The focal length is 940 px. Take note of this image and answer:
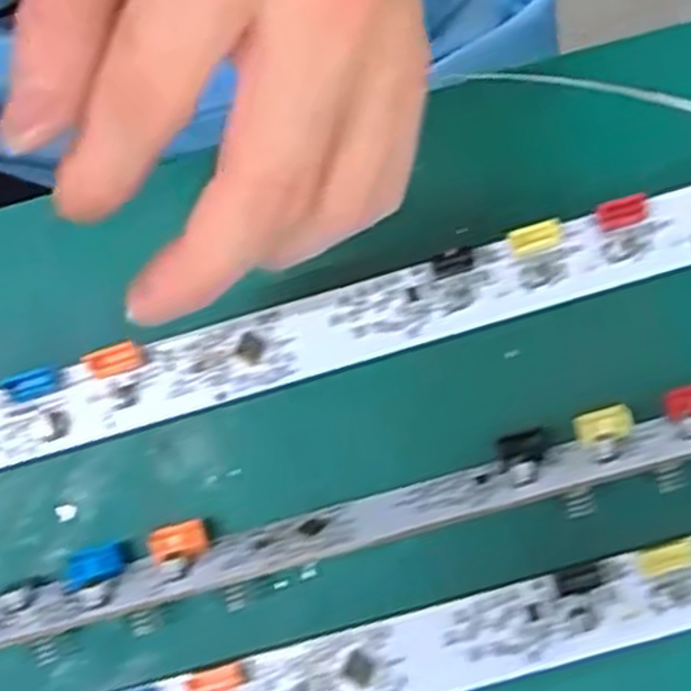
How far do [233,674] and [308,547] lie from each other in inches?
1.37

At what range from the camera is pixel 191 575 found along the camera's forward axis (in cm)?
24.9

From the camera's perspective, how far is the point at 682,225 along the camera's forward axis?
250 mm

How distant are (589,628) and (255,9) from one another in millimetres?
169

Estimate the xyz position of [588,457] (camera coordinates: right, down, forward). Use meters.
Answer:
(0.064, 0.029, 0.245)

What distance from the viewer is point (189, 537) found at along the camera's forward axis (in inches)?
10.06

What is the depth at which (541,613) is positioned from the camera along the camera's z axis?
0.24 metres

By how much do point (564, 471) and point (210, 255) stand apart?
11.0cm

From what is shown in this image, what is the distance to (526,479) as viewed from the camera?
244mm

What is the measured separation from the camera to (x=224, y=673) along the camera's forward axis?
24.2 cm

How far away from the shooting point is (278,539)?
251 mm

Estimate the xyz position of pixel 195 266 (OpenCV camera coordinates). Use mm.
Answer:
(-32, -17, 203)

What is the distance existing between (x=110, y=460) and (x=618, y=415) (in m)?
0.14

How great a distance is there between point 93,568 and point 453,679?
9.7cm

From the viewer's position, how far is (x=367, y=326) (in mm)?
255

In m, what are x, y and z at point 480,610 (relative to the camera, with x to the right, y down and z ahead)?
(0.035, 0.067, 0.243)

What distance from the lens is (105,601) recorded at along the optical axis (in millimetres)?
247

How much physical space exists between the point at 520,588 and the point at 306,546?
5.6 centimetres
